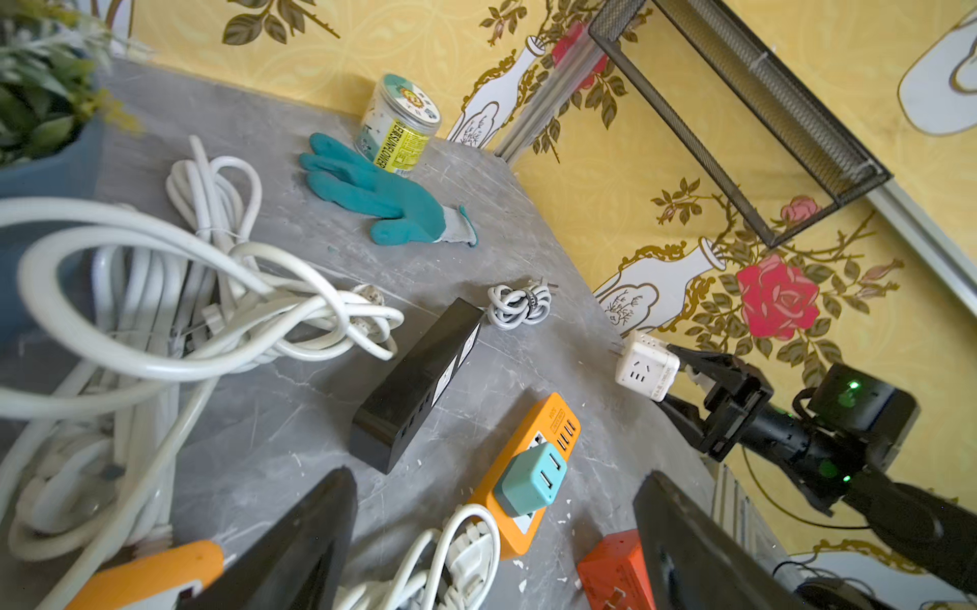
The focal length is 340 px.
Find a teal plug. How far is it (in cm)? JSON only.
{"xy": [527, 486], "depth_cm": 24.2}
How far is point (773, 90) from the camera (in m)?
0.50
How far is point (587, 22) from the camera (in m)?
0.63
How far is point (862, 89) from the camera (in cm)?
47.6
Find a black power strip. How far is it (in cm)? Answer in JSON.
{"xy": [388, 420], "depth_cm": 22.0}
